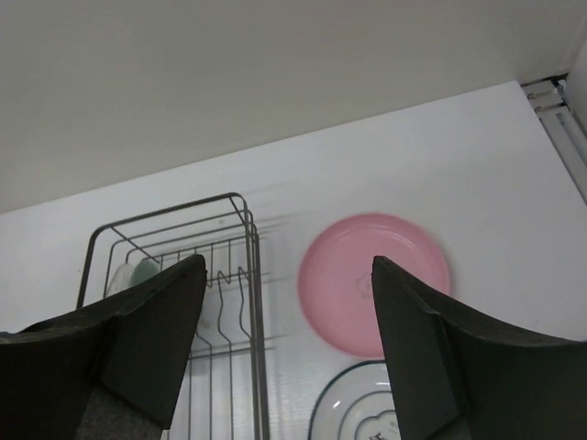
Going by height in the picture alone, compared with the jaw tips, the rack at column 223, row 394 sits lower.
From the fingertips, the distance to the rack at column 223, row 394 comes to 413mm.
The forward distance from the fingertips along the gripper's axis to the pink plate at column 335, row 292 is 162mm.
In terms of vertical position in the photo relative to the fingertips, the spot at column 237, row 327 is further down.
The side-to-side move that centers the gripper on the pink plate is 52mm to the right.
